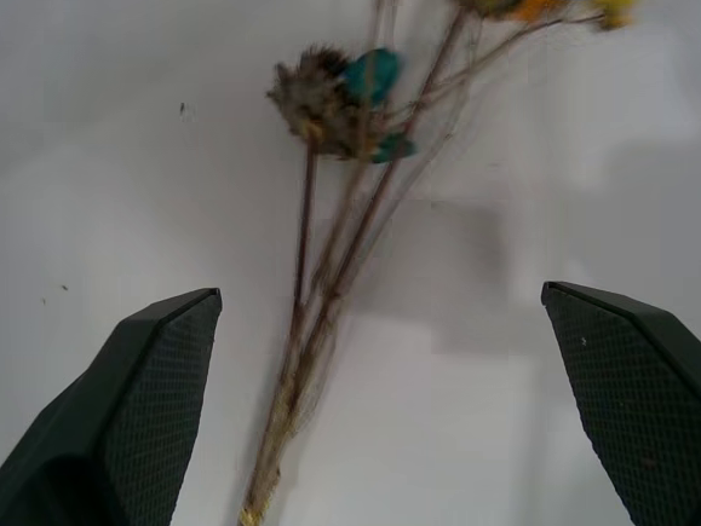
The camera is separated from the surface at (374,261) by 14.2 cm.
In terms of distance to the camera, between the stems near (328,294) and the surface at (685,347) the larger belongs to the stems near (328,294).
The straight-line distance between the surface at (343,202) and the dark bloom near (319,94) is 3.1 cm.
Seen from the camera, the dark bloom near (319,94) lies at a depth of 12.8 cm.
